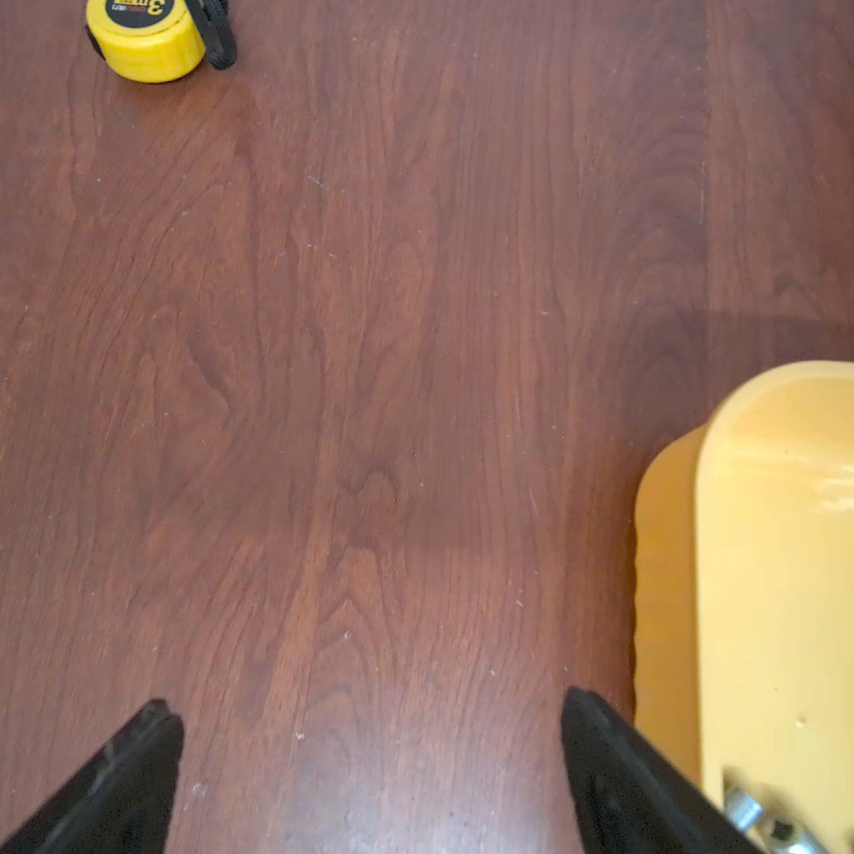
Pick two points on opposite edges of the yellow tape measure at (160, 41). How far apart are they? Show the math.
True size ~ 7.7 cm
Opposite edges: (90, 41), (235, 41)
Size in pixels = 235 - 90 = 145 px
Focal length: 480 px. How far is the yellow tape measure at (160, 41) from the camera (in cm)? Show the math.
Depth = focal length * true size / size in pixels = 480 * 7.7 / 145 = 25.5 cm
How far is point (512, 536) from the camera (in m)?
0.221
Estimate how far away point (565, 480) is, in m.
0.226
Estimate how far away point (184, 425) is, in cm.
23.0
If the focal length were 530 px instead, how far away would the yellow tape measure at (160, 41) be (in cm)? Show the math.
Depth = focal length * true size / size in pixels = 530 * 7.7 / 145 = 28.1 cm
